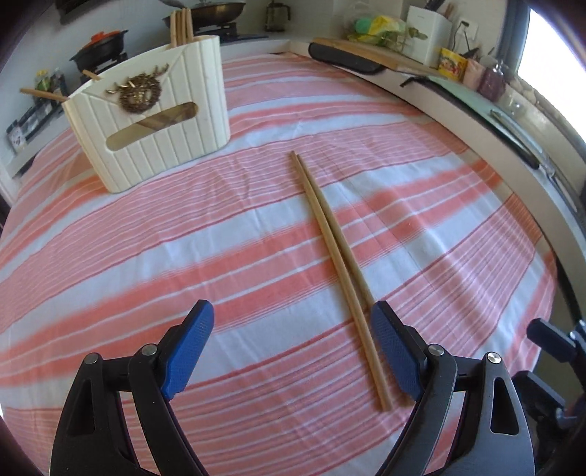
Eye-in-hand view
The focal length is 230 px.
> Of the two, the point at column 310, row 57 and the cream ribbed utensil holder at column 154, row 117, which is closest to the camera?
cream ribbed utensil holder at column 154, row 117
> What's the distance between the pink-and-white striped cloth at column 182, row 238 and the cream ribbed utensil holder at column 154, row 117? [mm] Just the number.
118
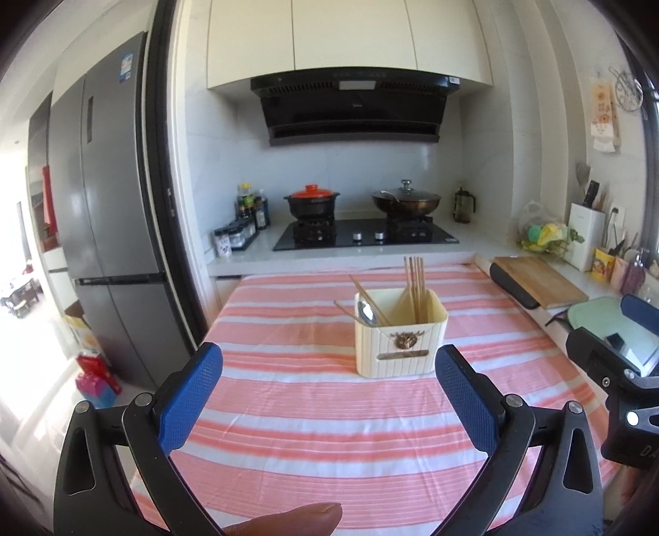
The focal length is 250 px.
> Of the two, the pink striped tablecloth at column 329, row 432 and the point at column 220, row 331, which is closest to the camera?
pink striped tablecloth at column 329, row 432
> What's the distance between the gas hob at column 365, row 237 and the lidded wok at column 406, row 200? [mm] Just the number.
228
